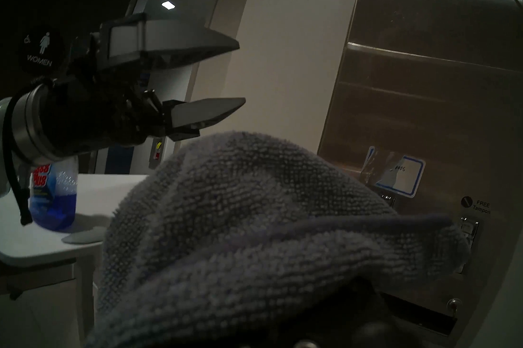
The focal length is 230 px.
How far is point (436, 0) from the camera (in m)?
0.309
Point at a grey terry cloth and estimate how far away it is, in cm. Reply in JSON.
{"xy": [244, 229], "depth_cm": 6.8}
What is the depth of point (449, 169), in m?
0.306
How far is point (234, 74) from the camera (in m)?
0.559
